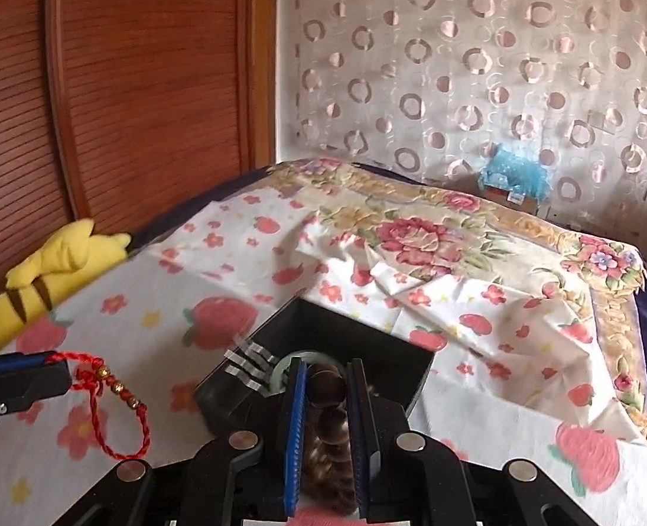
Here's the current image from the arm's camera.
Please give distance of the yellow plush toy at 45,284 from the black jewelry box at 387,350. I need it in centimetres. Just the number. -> 62.7
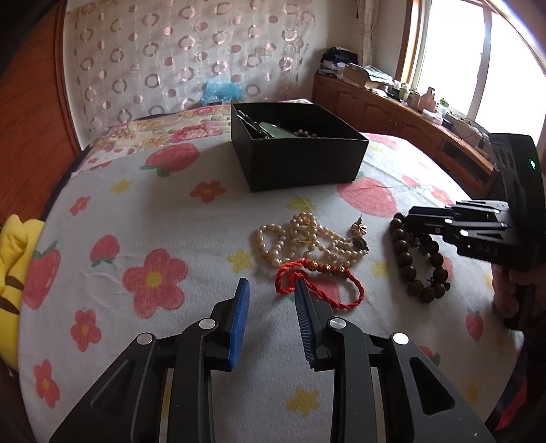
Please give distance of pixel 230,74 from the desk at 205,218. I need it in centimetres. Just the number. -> 201.9
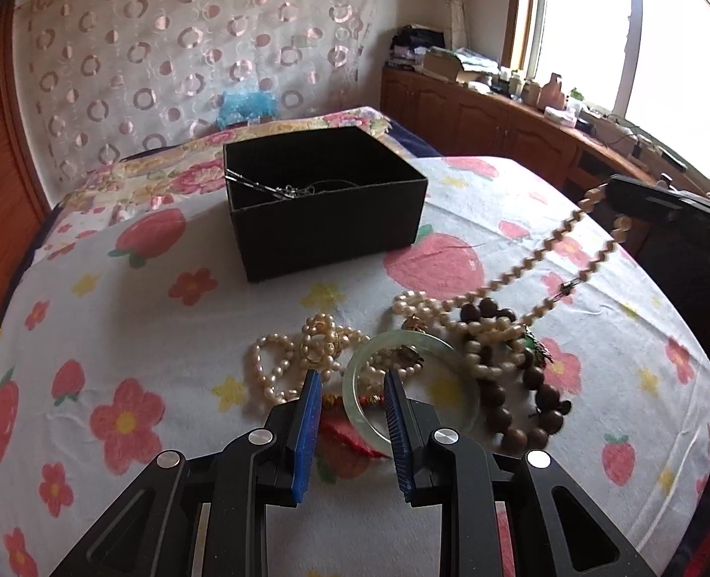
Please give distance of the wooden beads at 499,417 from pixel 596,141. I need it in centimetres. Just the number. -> 150.2
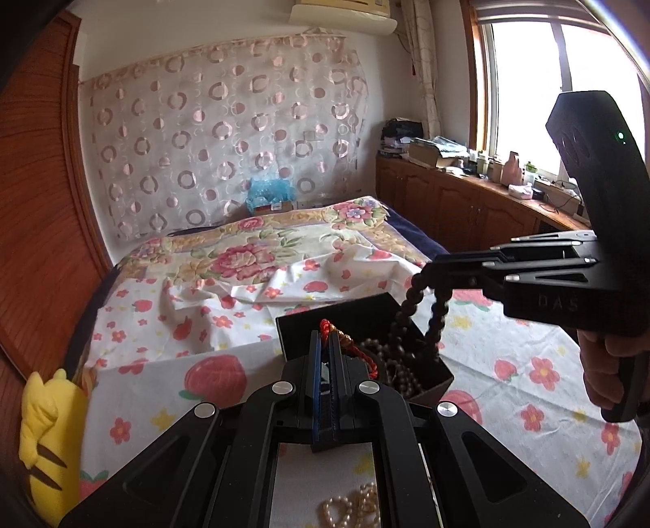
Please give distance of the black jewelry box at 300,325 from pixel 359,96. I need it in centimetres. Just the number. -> 212.3
